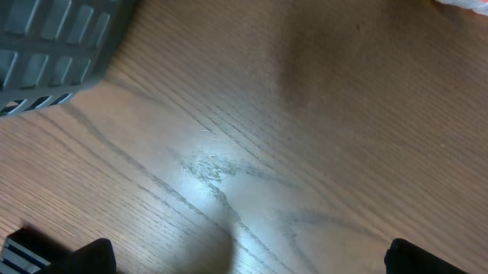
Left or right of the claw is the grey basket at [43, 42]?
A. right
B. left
B
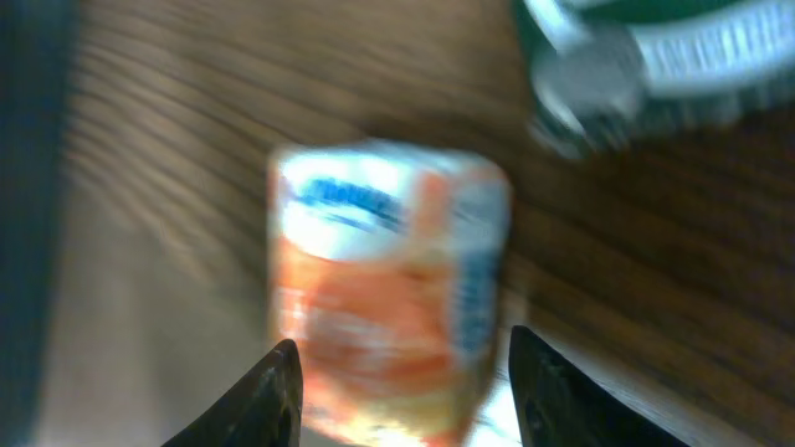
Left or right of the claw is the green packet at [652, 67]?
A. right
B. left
A
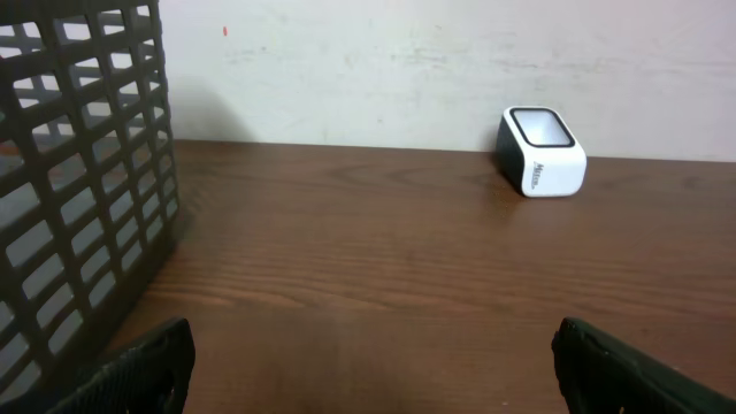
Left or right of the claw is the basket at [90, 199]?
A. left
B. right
A
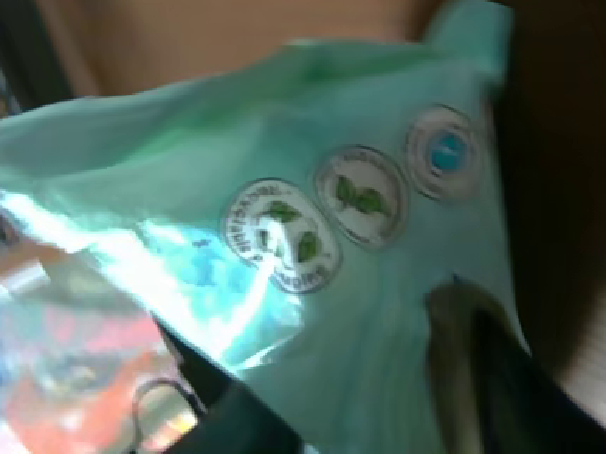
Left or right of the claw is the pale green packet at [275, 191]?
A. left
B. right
A
